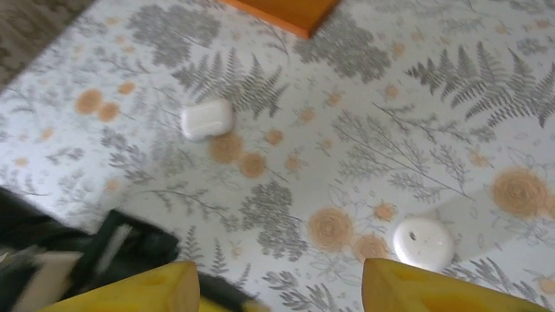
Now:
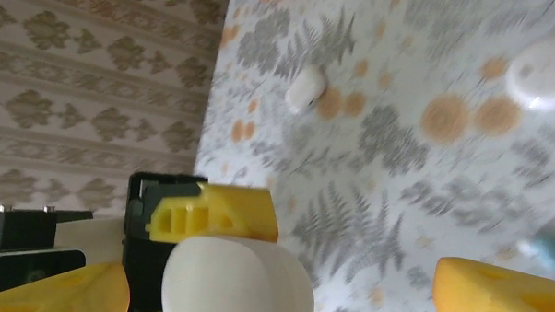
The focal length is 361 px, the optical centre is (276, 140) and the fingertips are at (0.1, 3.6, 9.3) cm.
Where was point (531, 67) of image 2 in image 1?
[416, 235]
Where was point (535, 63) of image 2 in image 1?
[420, 233]
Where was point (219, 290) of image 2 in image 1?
out of view
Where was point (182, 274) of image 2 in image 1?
out of view
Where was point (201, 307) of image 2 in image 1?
out of view
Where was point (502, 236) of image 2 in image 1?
out of view
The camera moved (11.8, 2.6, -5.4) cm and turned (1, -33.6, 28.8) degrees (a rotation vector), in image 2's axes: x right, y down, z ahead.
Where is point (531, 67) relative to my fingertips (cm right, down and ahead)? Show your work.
In image 1: (416, 235)
Lens distortion: small
With the camera's turn undone = (416, 235) rotated by (-1, 33.6, -28.8) degrees = (844, 97)
Parallax in x = 844 - 531 = 313 px
Pixels from centre = 844 - 276 = 568 px
Depth = (focal length * move right - pixels from centre * move ahead) / parallax = (361 * 11.8 - 568 * (-5.4)) / 313 = (4259.8 - (-3067.2)) / 313 = 7327 / 313 = 23.4 cm
Right of the camera: about 16.8 cm
Down from the camera: about -4.8 cm
Offset = (right, down, depth) - fingertips = (16.8, -4.8, 23.4) - (0.1, 3.6, 9.3) = (16.7, -8.4, 14.1) cm
Between the fingers? no
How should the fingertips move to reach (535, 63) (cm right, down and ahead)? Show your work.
In image 1: (420, 233)
Lens distortion: small
With the camera's turn undone = (420, 233) rotated by (-1, 33.6, -28.8) degrees = (852, 90)
Parallax in x = 852 - 535 = 317 px
Pixels from centre = 852 - 276 = 576 px
Depth = (focal length * move right - pixels from centre * move ahead) / parallax = (361 * 11.8 - 576 * (-5.4)) / 317 = (4259.8 - (-3110.4)) / 317 = 7370.2 / 317 = 23.2 cm
Right of the camera: about 16.9 cm
Down from the camera: about -5.1 cm
Offset = (right, down, depth) - fingertips = (16.9, -5.1, 23.2) - (0.1, 3.6, 9.3) = (16.8, -8.7, 13.9) cm
Between the fingers? no
